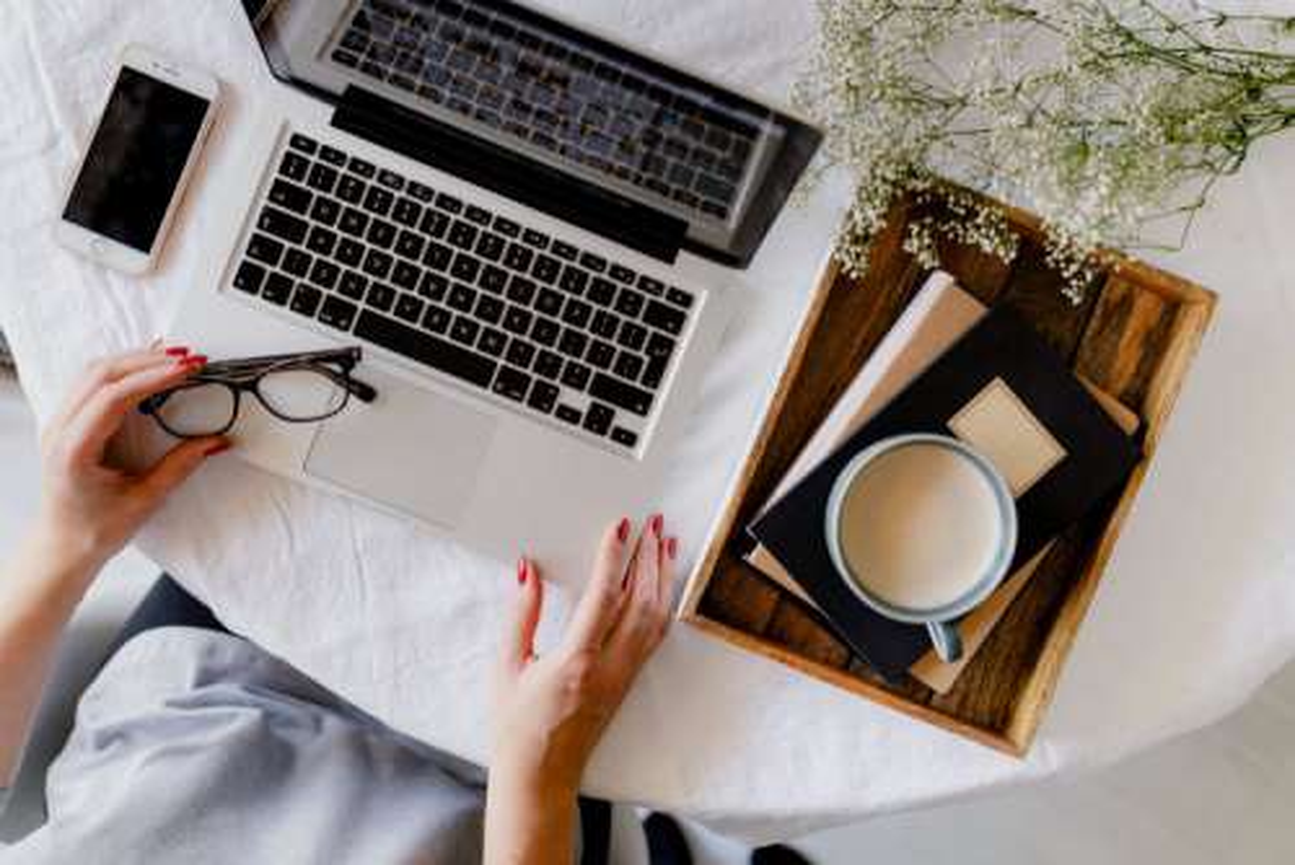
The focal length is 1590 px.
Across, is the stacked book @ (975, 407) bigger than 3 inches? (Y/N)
Y
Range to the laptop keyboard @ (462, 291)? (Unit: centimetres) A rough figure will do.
98 centimetres
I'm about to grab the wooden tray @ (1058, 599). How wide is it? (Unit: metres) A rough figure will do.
0.23 metres
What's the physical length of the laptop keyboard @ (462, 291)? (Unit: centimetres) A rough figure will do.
27 centimetres
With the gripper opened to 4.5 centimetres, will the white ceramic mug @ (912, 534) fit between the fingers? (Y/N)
N
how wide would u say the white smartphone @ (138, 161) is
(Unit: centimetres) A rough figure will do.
6 centimetres
